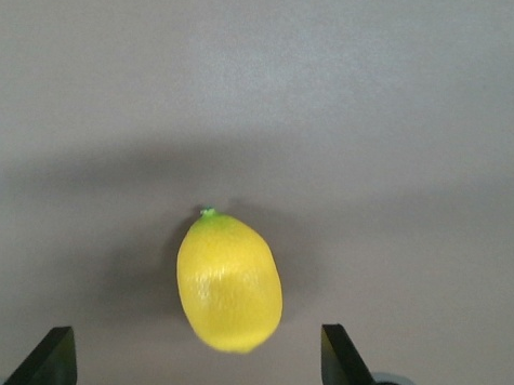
Determine whether the lemon is within 4 cm of the end-effector fingertips. Write 1 for yes and 0 for no. Answer: 0
